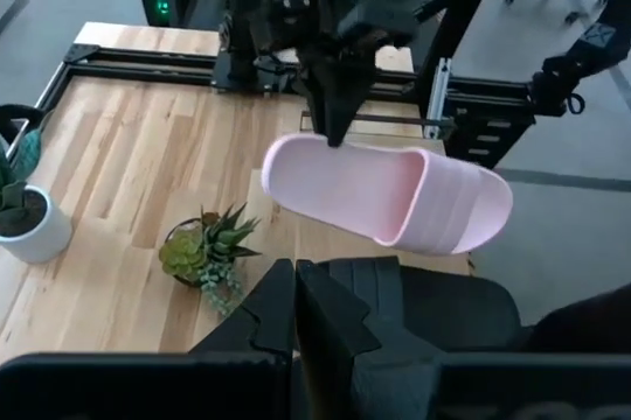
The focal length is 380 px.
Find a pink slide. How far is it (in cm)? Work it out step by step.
Location: (321, 180)
Edges: (263, 164), (505, 221)
Size in pixels = sqrt((505 - 263)**2 + (221 - 164)**2) = 249 px
Physical size ~ 23.0 cm
Depth = focal length * physical size / size in pixels = 380 * 23.0 / 249 = 35.1 cm
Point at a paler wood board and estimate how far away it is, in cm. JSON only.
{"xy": [154, 146], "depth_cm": 71.1}
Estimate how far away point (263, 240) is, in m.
0.61
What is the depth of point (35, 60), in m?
2.21
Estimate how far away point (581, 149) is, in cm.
194.7
